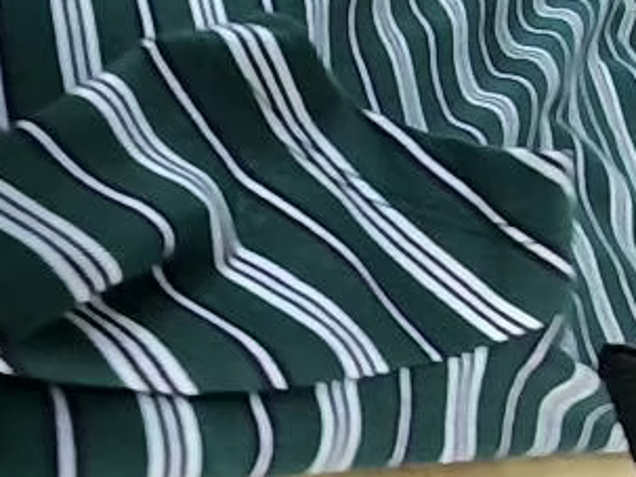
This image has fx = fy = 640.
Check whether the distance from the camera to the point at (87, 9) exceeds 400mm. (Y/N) N.
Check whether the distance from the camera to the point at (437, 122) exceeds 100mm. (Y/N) Y.
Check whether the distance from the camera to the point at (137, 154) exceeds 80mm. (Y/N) Y.
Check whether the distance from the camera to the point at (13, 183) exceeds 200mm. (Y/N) N.
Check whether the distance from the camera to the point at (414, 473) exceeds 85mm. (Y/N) Y.
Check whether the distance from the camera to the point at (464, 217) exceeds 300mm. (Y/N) N.
